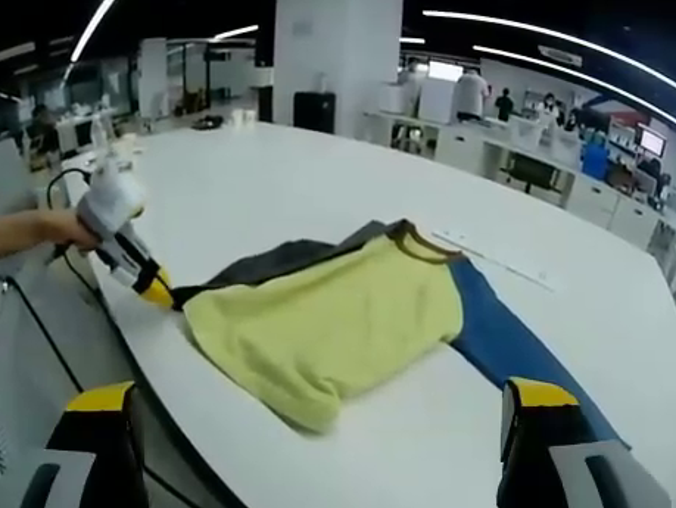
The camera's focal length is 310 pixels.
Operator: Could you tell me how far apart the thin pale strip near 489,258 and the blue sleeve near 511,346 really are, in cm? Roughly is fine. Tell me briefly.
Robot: Roughly 24 centimetres in a straight line.
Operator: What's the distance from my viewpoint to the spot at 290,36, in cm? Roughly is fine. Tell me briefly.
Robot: 274 centimetres, roughly.
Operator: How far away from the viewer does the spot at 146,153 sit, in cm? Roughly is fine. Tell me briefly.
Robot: Somewhere near 110 centimetres.
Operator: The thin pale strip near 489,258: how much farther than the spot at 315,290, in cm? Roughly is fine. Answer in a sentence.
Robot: That's about 13 centimetres.
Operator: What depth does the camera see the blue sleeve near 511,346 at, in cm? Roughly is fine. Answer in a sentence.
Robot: The depth is 37 centimetres.
